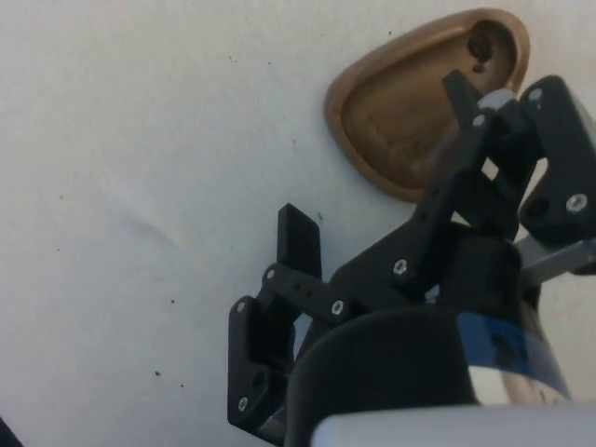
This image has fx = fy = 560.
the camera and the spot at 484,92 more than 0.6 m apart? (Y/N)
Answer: N
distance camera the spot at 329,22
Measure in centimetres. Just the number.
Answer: 27.4
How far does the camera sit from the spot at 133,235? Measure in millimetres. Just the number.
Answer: 345
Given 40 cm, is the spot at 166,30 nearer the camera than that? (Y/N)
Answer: Y
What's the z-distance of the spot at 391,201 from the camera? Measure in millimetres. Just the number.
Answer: 308
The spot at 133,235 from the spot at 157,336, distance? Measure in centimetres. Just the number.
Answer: 7.5
